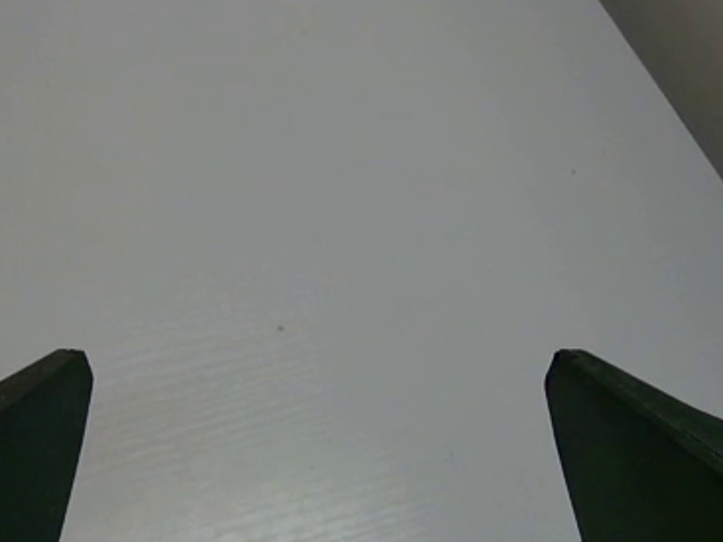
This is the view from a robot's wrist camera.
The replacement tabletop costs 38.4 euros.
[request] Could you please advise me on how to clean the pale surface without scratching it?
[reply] Please wipe it gently with a soft, slightly damp cloth.
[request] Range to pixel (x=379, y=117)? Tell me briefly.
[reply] Pixel (x=379, y=117) appears at a camera distance of 39.8cm.
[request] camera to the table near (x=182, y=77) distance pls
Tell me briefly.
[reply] The depth of the table near (x=182, y=77) is 36.3cm.
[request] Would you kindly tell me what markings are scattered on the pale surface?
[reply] A few tiny dark specks
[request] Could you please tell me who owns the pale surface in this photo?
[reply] I'm sorry, but I can't tell from the photo who owns it.
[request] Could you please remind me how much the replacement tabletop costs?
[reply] The replacement tabletop costs 38.4 euros.
